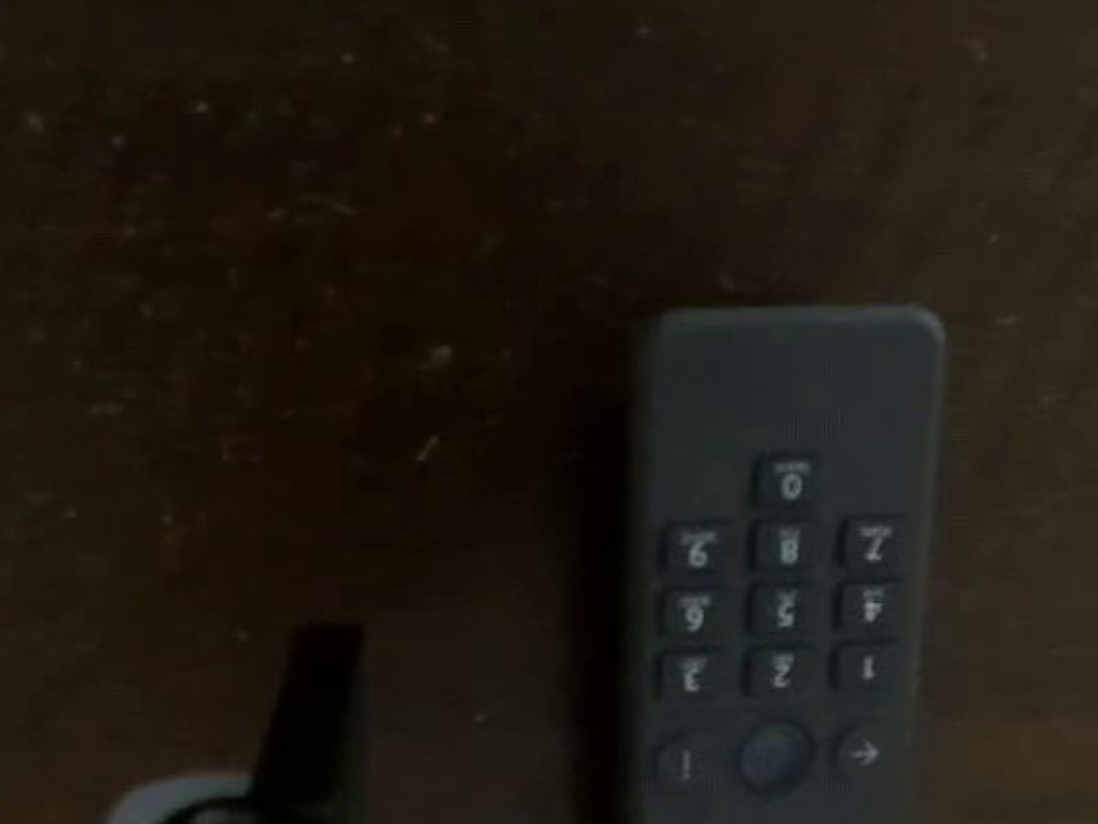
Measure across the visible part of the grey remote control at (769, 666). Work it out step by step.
Actual size ~ 4.3 cm
Endpoints: (627, 655), (910, 678)
Size in pixels = sqrt((910 - 627)**2 + (678 - 655)**2) = 284 px
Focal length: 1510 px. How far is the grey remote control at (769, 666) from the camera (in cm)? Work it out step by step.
Distance from the camera = focal length * actual size / size in pixels = 1510 * 4.3 / 284 = 22.9 cm
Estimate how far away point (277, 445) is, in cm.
23.3
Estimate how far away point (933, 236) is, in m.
0.241
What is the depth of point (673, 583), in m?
0.218
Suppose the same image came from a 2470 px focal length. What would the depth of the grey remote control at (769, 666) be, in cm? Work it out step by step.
Distance from the camera = focal length * actual size / size in pixels = 2470 * 4.3 / 284 = 37.4 cm
